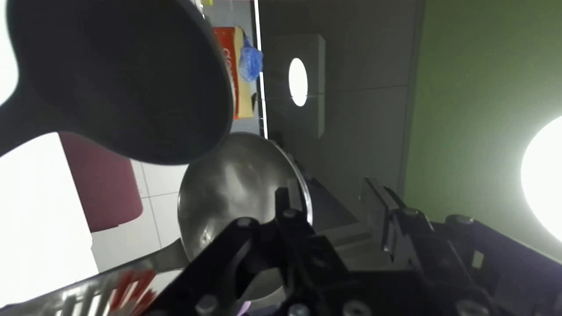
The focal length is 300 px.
the point at 233,48 depth (from camera):
1.61 m
the point at 123,192 z distance from camera:
1.26 m
Distance (the point at 427,73, the point at 233,48):
1.58 m
the point at 539,104 camera range:
1.60 m
lens-to-point at 413,44 distance:
2.37 m
